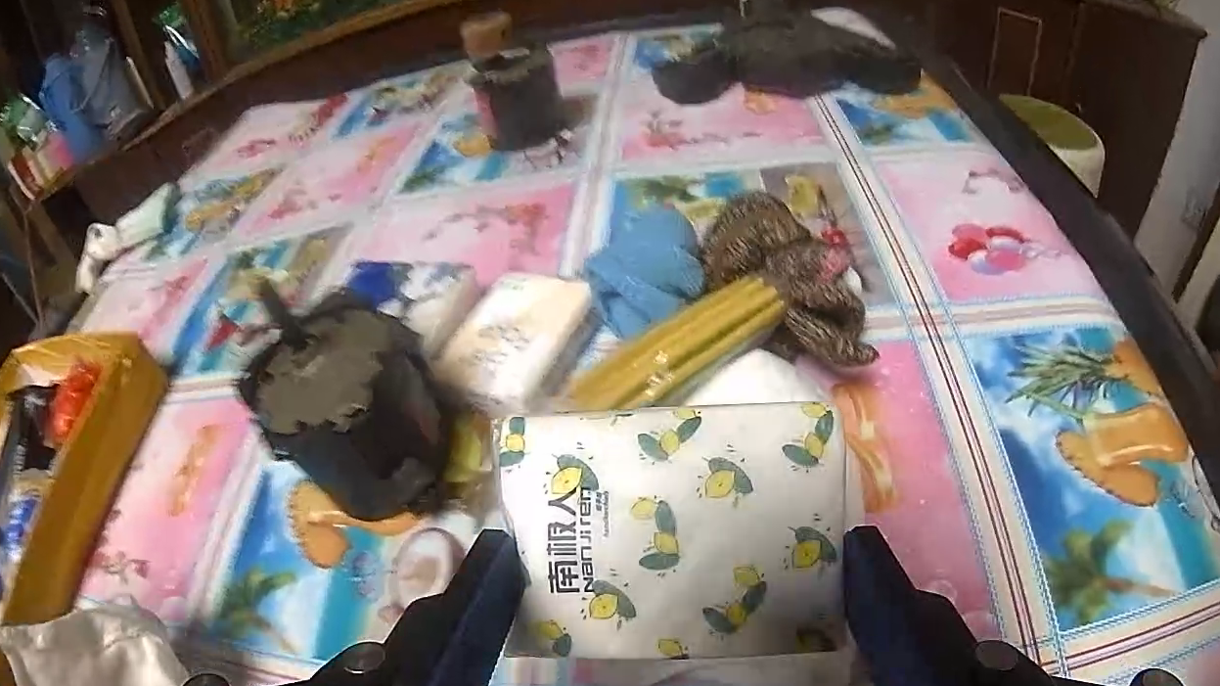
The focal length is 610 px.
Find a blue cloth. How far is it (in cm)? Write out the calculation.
Position in the image: (646, 271)
Edge pixels: (592, 298), (696, 241)
Span in pixels = sqrt((696 - 592)^2 + (298 - 241)^2) = 119 px
Real span: about 4.3 cm
Distance from the camera = focal length * real span / span in pixels = 610 * 4.3 / 119 = 22.0 cm
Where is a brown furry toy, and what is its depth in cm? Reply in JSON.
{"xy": [754, 235], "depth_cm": 20.9}
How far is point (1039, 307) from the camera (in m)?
0.23
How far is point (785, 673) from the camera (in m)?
0.15
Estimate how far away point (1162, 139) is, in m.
1.04
